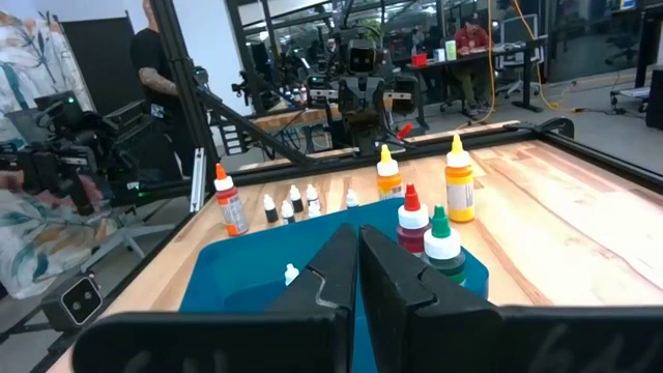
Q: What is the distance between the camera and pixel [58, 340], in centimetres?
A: 38.6
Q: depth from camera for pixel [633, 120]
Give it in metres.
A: 3.086
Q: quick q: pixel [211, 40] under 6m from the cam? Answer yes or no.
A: Yes.
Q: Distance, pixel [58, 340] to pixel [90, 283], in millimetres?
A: 67
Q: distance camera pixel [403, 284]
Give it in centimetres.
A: 6.8
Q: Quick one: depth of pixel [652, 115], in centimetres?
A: 288.3
